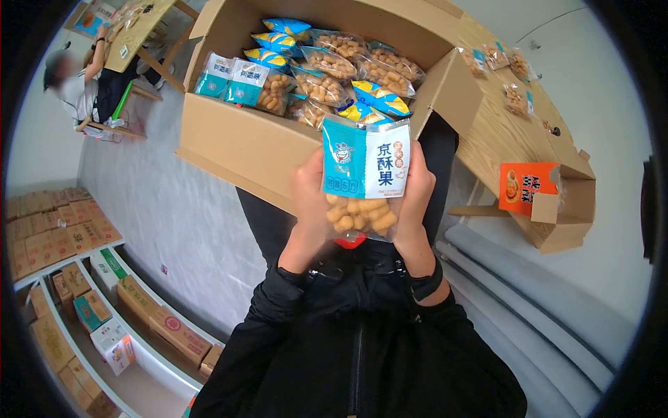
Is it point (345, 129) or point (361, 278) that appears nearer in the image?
point (345, 129)

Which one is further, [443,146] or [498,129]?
[498,129]

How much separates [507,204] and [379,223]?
0.504 m

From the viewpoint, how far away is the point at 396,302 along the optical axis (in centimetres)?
30.5

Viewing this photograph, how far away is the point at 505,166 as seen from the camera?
440 mm

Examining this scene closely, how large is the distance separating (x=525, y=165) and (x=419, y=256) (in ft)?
1.432

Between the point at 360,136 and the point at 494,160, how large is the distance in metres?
0.516

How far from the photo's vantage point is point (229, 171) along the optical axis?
0.335 meters

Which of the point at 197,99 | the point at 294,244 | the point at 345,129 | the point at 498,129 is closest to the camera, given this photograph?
the point at 345,129

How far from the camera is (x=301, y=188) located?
20.7cm

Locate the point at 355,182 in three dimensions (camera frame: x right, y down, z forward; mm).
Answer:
(20, -25, 180)

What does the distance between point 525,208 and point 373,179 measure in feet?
1.625

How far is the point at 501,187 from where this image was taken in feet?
1.521

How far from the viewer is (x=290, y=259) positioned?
9.84 inches

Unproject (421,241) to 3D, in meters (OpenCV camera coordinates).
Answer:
(0.106, 0.036, 0.237)

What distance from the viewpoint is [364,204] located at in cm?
19.6

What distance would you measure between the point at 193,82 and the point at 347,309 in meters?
0.485

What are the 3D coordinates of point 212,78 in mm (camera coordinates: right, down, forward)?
(-229, -252, 300)

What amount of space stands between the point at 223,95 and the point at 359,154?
306 mm

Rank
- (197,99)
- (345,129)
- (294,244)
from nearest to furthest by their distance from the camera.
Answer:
(345,129) → (294,244) → (197,99)

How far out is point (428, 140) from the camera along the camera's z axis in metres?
0.303

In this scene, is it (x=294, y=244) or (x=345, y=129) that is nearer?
(x=345, y=129)

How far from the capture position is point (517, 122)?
43.3cm
